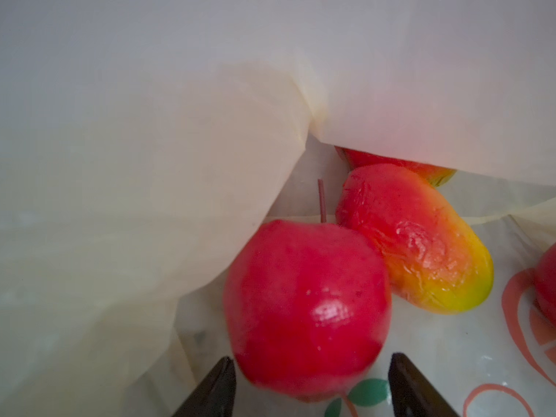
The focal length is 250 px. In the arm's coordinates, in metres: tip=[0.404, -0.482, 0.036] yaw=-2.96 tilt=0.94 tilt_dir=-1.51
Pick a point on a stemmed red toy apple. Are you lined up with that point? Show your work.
Stemmed red toy apple: pixel (306, 304)
Going straight down, the gripper lands at: (312, 367)
Error right in the image ≈ -0.006 m
Error up in the image ≈ 0.017 m
Image right, in the arm's axes = (cos(yaw), sin(yaw)) = (cos(-2.96), sin(-2.96)) = (-0.984, -0.181)
Image up, in the arm's axes = (-sin(yaw), cos(yaw)) = (0.181, -0.984)
Move = error right × image right + error up × image up = -0.006 × (-0.984, -0.181) + 0.017 × (0.181, -0.984) = (0.009, -0.016) m
Target = tip + move = (0.404, -0.482) + (0.009, -0.016) = (0.413, -0.498) m
Length of the move = √(0.009² + (-0.016)²) = 0.018 m
Lined up (within 0.02 m)? 0.018 < 0.02, so yes
